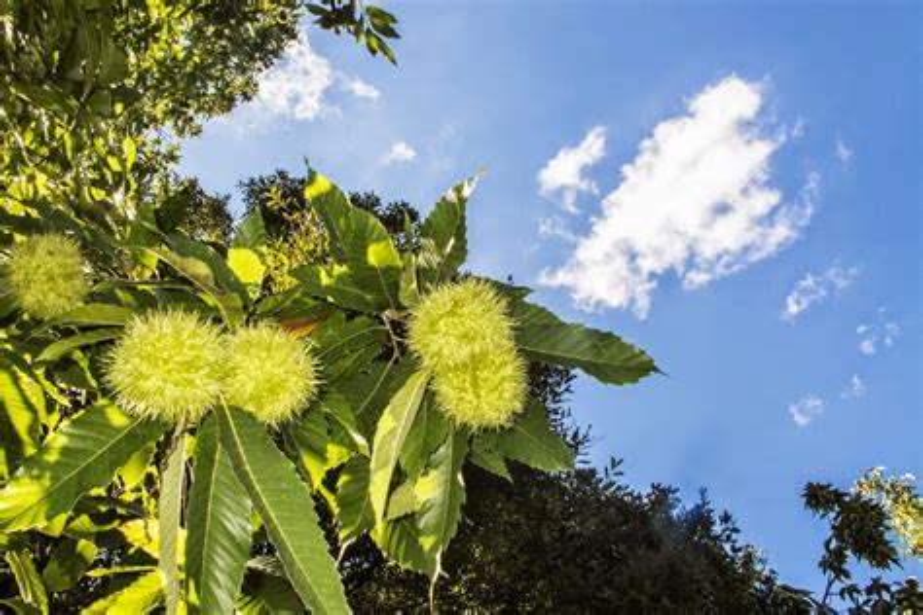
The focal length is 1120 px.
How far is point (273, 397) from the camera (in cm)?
59.4
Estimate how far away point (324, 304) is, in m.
0.656
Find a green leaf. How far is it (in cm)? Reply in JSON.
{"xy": [394, 436], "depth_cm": 58.7}
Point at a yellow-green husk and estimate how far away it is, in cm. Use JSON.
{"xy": [166, 366], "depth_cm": 58.0}
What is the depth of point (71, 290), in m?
0.648
